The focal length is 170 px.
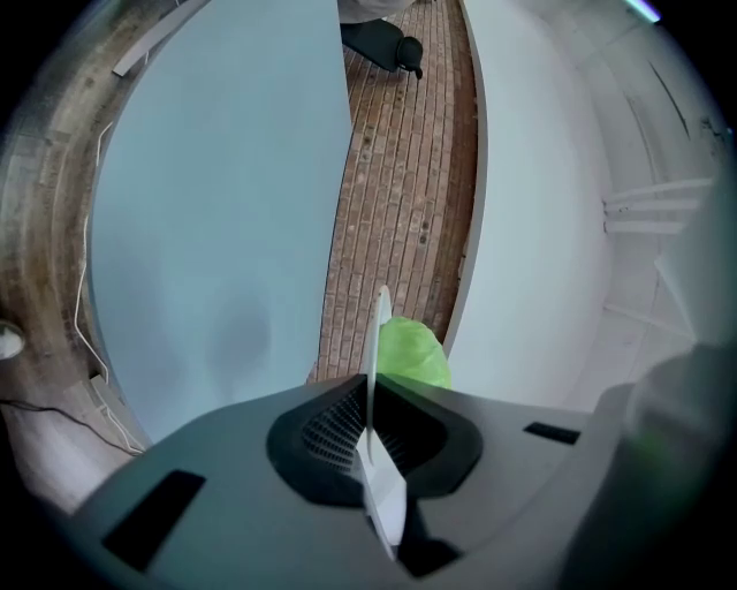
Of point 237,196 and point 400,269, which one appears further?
point 400,269

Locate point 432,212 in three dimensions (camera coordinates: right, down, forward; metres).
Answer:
(0.311, -0.388, 0.775)

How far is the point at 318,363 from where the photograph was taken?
0.912 m

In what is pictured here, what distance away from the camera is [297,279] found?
45.8cm

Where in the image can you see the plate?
[380,328]

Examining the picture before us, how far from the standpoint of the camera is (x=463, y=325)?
0.756 m

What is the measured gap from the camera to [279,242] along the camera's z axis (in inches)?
12.57

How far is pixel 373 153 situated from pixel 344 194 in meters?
0.252

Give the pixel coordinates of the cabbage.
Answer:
(412, 353)

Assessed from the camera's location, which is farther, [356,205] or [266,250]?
[356,205]

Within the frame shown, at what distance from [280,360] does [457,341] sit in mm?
760

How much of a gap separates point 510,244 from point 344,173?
33.95 inches

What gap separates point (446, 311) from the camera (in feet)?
2.875

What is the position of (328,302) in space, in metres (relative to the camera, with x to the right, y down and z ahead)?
(-0.197, 0.052, 0.846)

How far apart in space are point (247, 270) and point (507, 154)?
3.769 feet

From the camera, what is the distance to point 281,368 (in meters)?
0.416

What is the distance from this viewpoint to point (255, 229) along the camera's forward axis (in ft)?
0.762

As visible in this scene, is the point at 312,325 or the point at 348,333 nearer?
the point at 312,325

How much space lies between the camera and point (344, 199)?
75.1 cm
